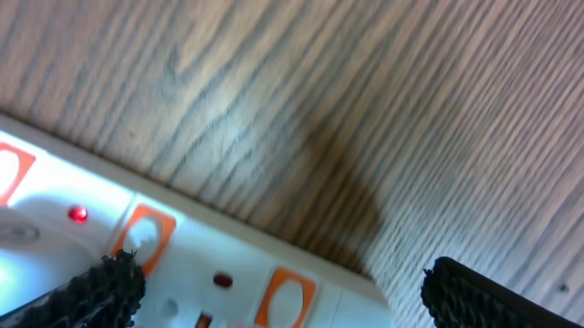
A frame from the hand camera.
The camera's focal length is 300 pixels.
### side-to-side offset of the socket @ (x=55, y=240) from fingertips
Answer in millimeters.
67 millimeters to the left

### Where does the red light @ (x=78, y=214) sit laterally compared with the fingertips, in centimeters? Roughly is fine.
7 centimeters to the left

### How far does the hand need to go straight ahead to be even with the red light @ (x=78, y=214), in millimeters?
roughly 11 millimeters

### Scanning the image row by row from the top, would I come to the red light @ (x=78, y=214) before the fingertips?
yes

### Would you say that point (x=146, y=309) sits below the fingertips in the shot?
yes

